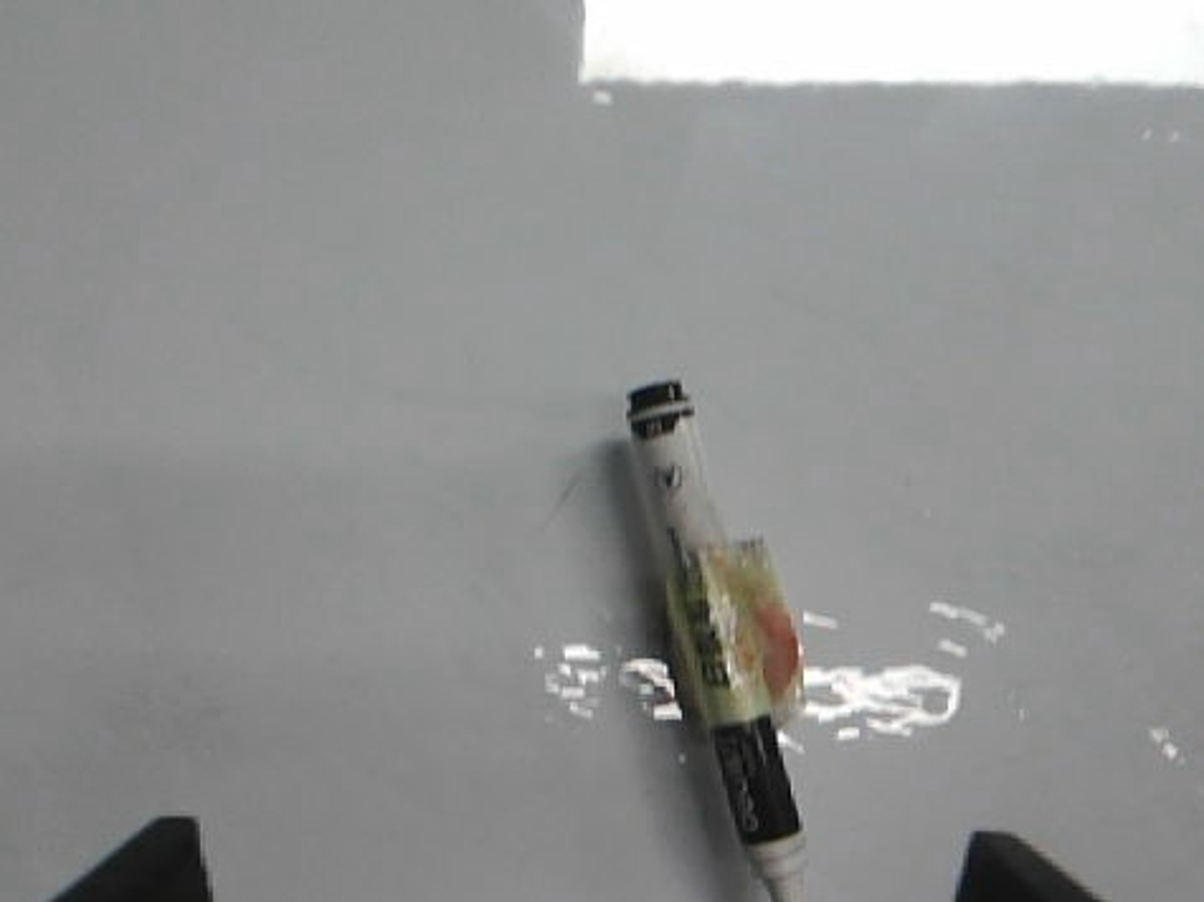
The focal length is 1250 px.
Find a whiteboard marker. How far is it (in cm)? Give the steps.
Position in the image: (728, 677)
Edge pixels: (692, 681), (761, 664)
Apparent size = √((761 - 692)² + (681 - 664)²) = 71 px
True size ≈ 1.6 cm
Distance from the camera = focal length × true size / apparent size = 1250 × 1.6 / 71 = 28.2 cm
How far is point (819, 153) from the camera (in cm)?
31.2
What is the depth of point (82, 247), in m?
0.296
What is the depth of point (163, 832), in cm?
10.6
